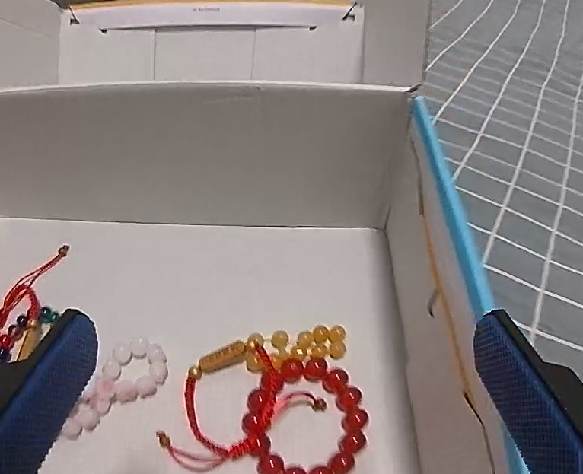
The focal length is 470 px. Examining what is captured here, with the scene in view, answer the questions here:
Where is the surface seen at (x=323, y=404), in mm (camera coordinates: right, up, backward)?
(18, -95, -252)

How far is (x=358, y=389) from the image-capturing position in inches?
9.95

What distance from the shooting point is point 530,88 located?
0.532m

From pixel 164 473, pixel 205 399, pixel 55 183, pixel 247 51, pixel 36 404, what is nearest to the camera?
pixel 36 404

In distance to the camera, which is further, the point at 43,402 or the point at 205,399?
the point at 205,399

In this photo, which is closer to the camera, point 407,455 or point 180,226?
point 407,455

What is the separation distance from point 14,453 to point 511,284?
322mm

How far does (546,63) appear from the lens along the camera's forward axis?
590 millimetres

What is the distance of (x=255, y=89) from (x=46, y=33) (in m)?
0.319

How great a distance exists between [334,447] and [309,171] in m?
0.172

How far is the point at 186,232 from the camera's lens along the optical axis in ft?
1.111

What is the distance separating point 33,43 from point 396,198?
1.256 ft

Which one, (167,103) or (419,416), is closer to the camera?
(419,416)

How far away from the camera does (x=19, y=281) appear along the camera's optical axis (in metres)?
0.300

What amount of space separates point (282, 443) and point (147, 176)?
0.192 m

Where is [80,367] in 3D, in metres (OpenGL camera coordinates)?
(-0.051, -0.033, -0.103)

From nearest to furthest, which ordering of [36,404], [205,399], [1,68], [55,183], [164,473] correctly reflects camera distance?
[36,404] < [164,473] < [205,399] < [55,183] < [1,68]

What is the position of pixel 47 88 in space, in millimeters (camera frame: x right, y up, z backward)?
(-154, 90, -255)

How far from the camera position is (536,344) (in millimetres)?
278

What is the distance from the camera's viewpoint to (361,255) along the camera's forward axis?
330 millimetres

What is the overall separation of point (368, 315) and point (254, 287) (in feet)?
0.253

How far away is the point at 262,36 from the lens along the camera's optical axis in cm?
46.2

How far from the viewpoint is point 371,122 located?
27.5 cm
